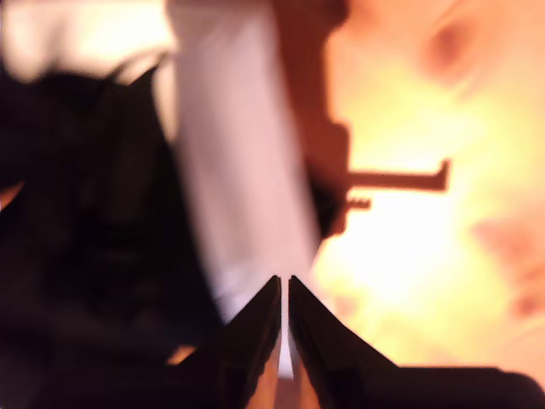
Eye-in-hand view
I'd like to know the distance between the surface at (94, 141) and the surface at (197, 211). Approx. 81 mm.
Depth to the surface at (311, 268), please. Approx. 246 mm.
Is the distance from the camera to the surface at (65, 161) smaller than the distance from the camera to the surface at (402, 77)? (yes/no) No.
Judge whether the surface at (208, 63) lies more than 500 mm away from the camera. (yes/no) No.
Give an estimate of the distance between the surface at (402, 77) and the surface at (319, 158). Approx. 64 mm.
